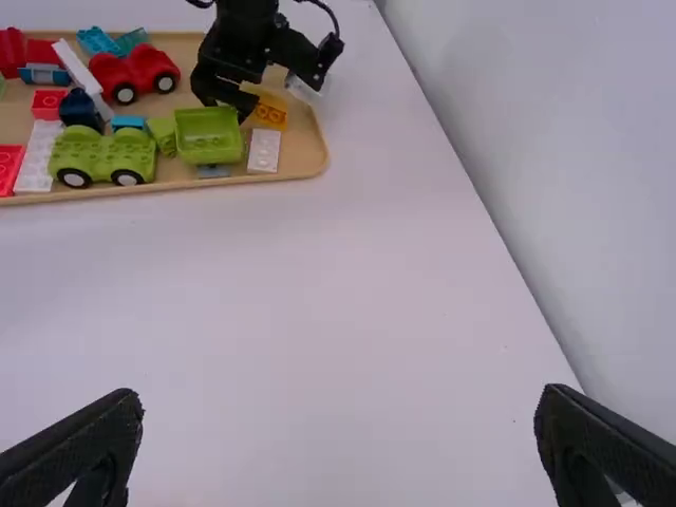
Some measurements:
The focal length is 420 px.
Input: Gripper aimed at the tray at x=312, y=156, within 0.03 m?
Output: No
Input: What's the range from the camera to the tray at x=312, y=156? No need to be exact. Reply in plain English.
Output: 0.49 m, roughly.
